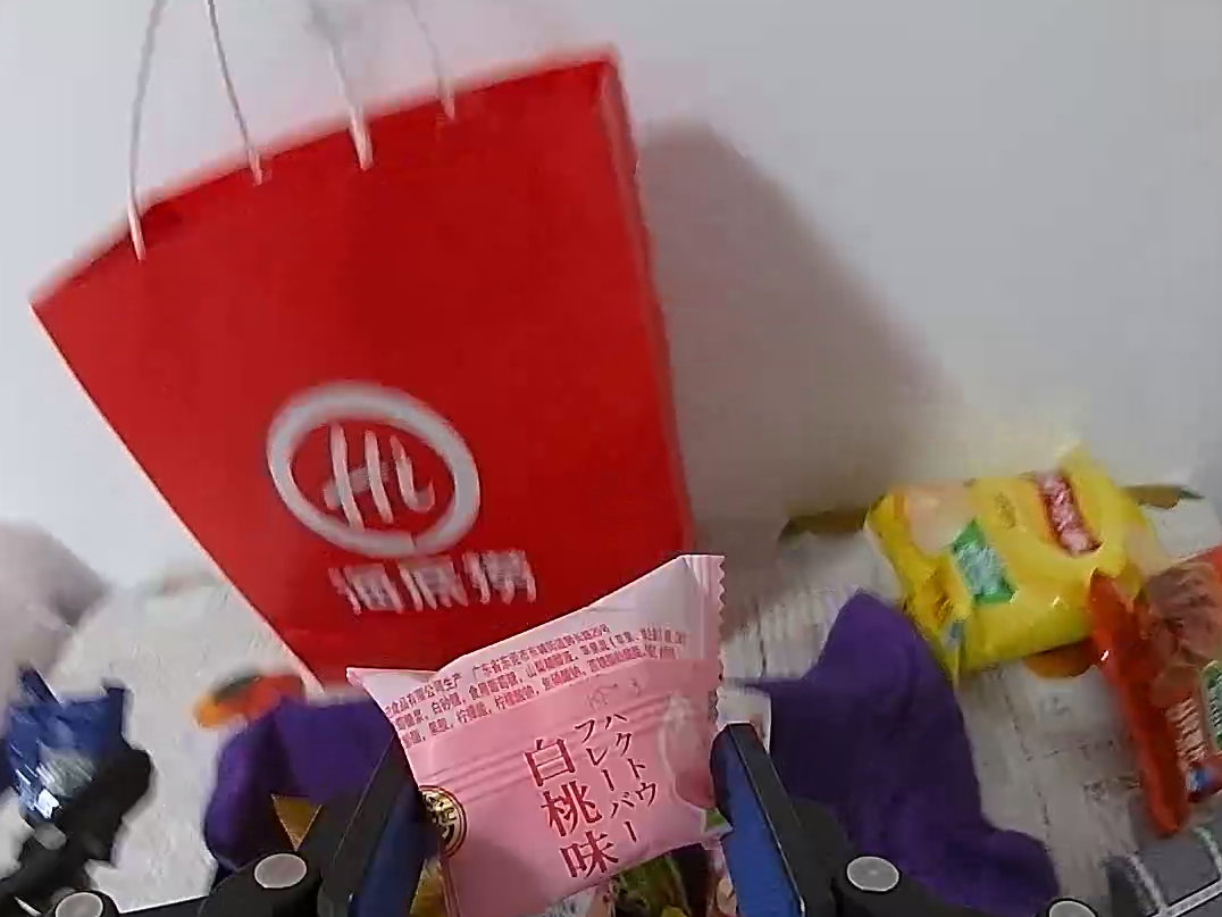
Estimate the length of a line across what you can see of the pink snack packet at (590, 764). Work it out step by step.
Actual size ≈ 4.1 cm
Edges: (538, 627), (629, 866)
Apparent size = √((629 - 538)² + (866 - 627)²) = 256 px
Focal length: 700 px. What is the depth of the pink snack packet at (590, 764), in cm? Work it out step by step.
Depth = focal length · actual size / apparent size = 700 · 4.1 / 256 = 11.2 cm
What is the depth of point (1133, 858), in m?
0.199
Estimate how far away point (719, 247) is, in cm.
31.2
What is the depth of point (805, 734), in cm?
28.7
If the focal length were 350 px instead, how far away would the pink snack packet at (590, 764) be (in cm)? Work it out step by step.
Depth = focal length · actual size / apparent size = 350 · 4.1 / 256 = 5.6 cm
